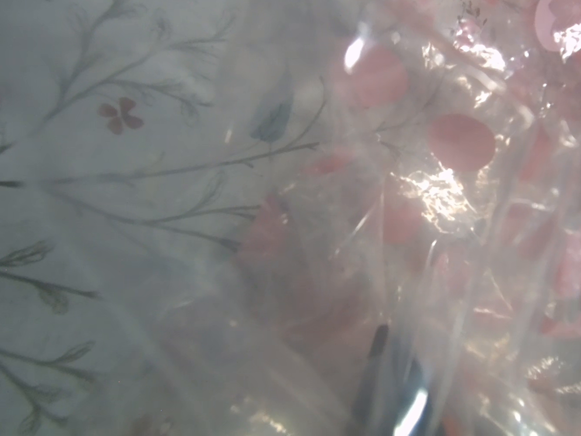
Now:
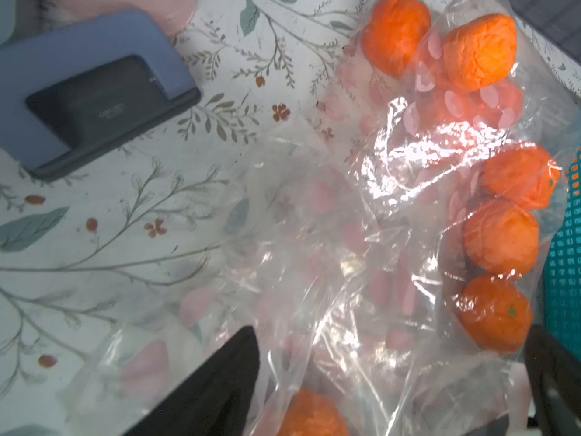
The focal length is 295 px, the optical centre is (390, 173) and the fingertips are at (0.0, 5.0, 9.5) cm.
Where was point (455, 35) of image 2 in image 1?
out of view
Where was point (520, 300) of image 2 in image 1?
out of view
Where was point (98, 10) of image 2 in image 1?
out of view
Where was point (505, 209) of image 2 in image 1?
out of view
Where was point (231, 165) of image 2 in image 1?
[258, 15]
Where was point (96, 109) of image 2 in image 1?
out of view
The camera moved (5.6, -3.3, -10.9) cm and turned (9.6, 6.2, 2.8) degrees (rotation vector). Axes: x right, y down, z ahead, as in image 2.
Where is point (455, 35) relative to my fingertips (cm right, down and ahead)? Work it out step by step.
In image 1: out of view, so can't triangulate
Depth ≈ 25.6 cm
Right of the camera ≈ 5.7 cm
Down from the camera ≈ -11.2 cm
Offset = (right, down, depth) − fingertips = (5.7, -11.2, 25.6) − (0.0, 5.0, 9.5) = (5.7, -16.2, 16.1) cm
Would closing now pinch that exact spot? no
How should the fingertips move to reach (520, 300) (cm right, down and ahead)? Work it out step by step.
In image 1: out of view, so can't triangulate
Depth ≈ 27.3 cm
Right of the camera ≈ 12.0 cm
Down from the camera ≈ 11.0 cm
Offset = (right, down, depth) − fingertips = (12.0, 11.0, 27.3) − (0.0, 5.0, 9.5) = (12.0, 6.0, 17.8) cm
Would closing now pinch that exact spot? no
